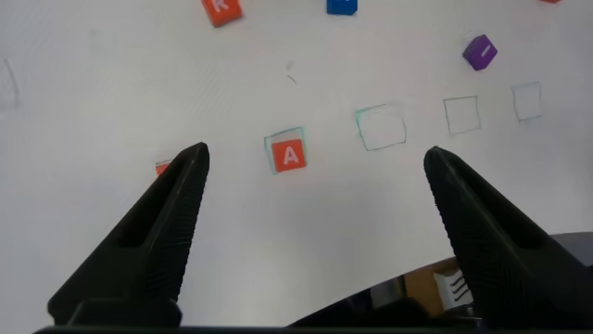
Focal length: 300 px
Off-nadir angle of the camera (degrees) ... 16°
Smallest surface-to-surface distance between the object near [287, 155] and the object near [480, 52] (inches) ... 9.4in
